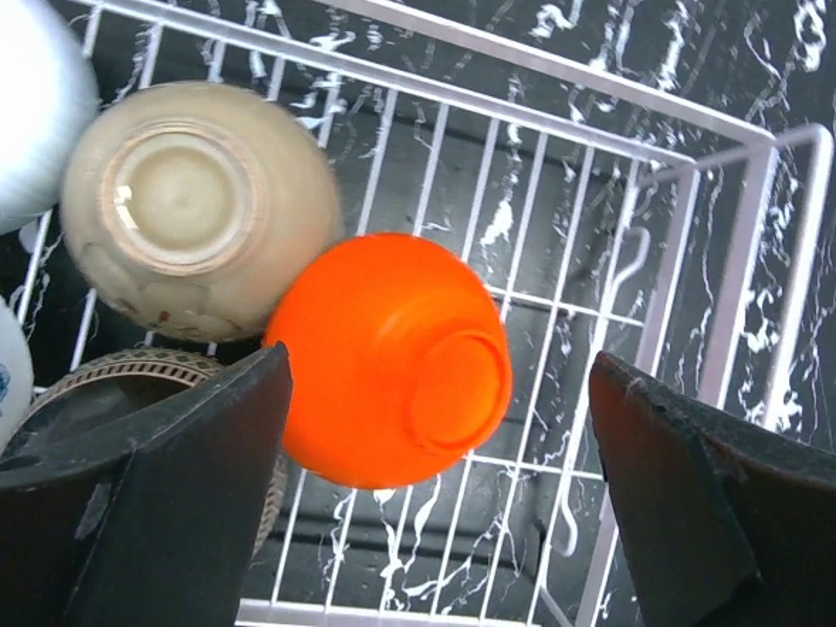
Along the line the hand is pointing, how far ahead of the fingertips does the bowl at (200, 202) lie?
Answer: It's 6.4 cm.
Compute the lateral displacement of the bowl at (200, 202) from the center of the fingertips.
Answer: Best guess: 8.3 cm left.
